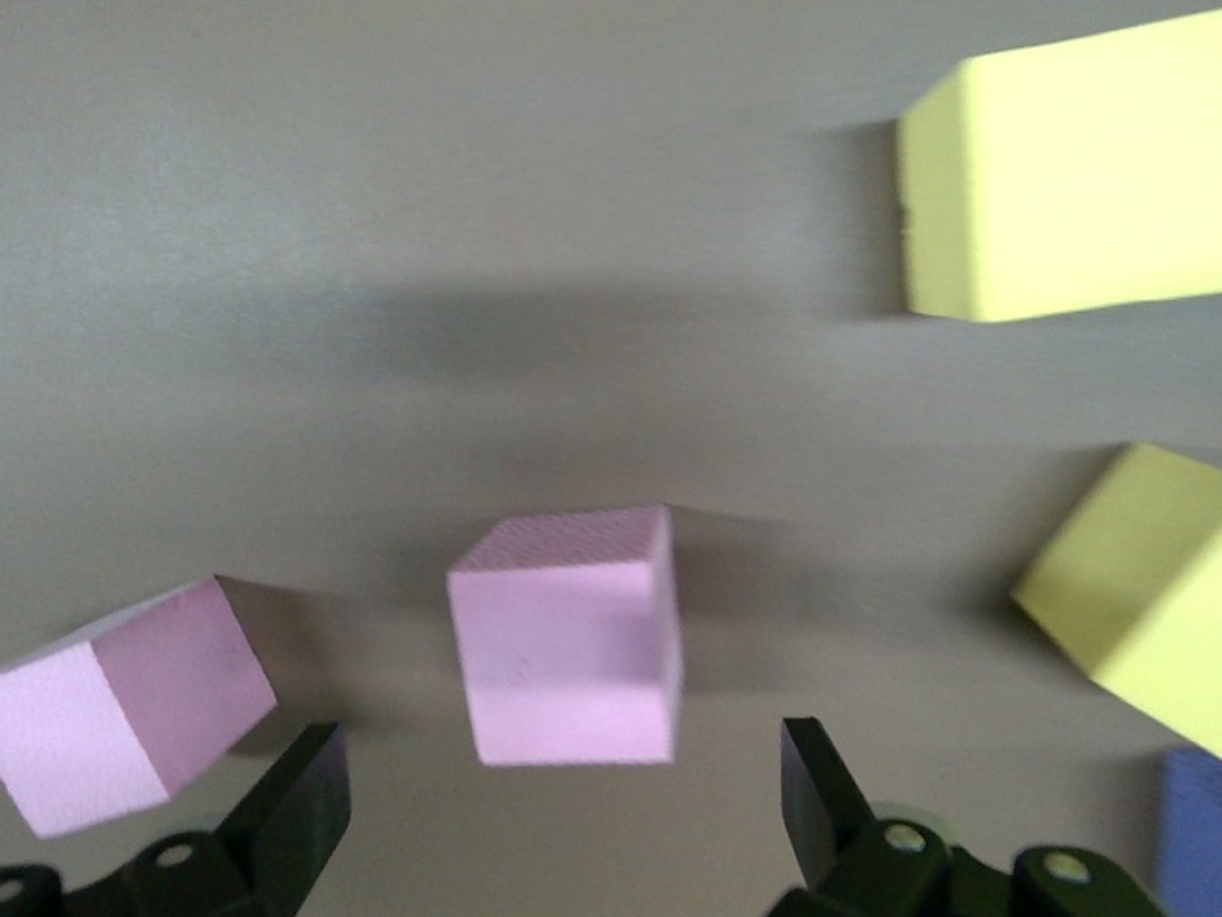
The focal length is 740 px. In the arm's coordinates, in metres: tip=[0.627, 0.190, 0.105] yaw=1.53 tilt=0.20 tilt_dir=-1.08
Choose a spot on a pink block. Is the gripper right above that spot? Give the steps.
Pink block: pixel (568, 635)
Where the gripper would land: (602, 641)
Gap right in the image: about -0.010 m
Gap up in the image: about 0.002 m
Image right, in the arm's axes = (cos(yaw), sin(yaw)) = (cos(1.53), sin(1.53)) = (0.041, 0.999)
Image up, in the arm's axes = (-sin(yaw), cos(yaw)) = (-0.999, 0.041)
Move = gap right * image right + gap up * image up = -0.010 * (0.041, 0.999) + 0.002 * (-0.999, 0.041) = (-0.002, -0.010) m
Target = tip + move = (0.627, 0.190) + (-0.002, -0.010) = (0.625, 0.180) m
Distance to move = sqrt((-0.002)^2 + (-0.010)^2) = 0.010 m
Lined up (within 0.02 m)? 0.010 < 0.02, so yes
